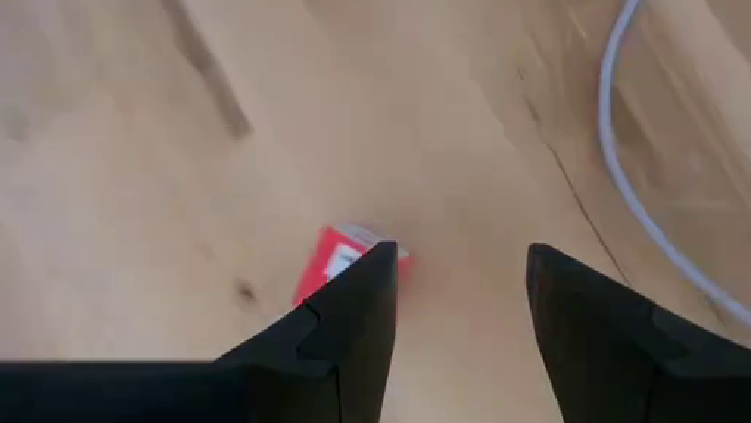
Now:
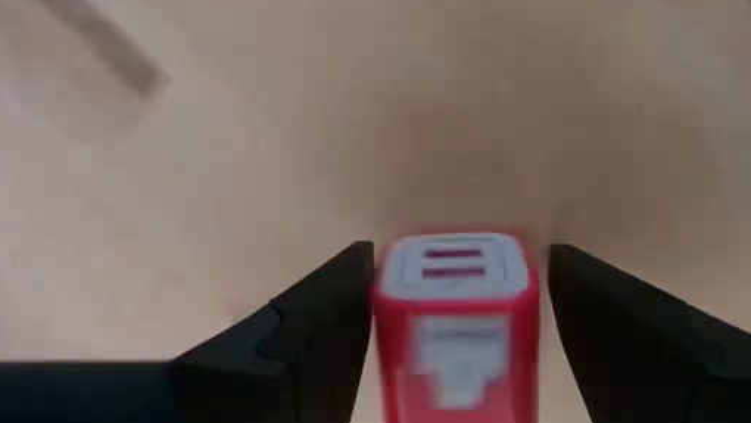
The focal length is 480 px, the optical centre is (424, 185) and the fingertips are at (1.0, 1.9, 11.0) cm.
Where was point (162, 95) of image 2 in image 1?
[245, 138]
